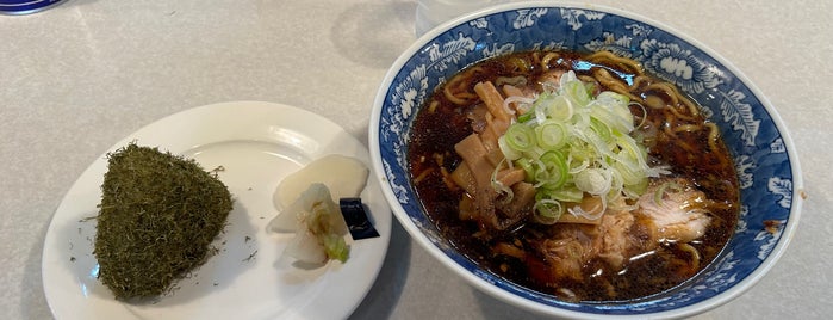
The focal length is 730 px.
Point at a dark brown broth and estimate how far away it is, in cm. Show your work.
Position in the image: (523, 272)
Opposite edges: (409, 153), (733, 229)
Apparent span = √((733 − 409)² + (229 − 153)²) = 333 px
Physical span ≈ 15.9 cm
Distance = focal length × physical span / apparent span = 730 × 15.9 / 333 = 34.9 cm
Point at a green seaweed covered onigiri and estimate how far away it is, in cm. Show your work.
Position in the image: (155, 220)
Opposite edges: (123, 299), (181, 157)
Apparent span = √((181 − 123)² + (299 − 157)²) = 153 px
Physical span ≈ 7.7 cm
Distance = focal length × physical span / apparent span = 730 × 7.7 / 153 = 36.7 cm
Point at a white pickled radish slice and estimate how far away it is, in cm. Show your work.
Position in the image: (327, 174)
Opposite edges: (275, 191), (368, 170)
Apparent span = √((368 − 275)² + (191 − 170)²) = 95 px
Physical span ≈ 5.3 cm
Distance = focal length × physical span / apparent span = 730 × 5.3 / 95 = 40.7 cm
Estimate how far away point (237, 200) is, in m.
0.405
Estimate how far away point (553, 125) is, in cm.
32.7
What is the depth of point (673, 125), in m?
0.378
